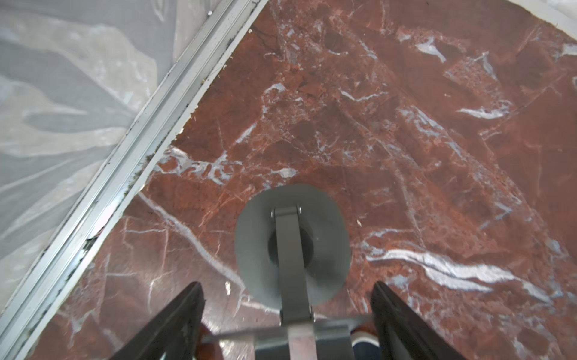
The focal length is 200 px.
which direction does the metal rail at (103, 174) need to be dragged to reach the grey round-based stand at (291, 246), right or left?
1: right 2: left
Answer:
1
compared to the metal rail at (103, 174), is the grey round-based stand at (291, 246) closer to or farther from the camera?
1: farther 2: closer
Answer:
2
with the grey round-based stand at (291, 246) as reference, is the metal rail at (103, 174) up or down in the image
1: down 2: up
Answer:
2
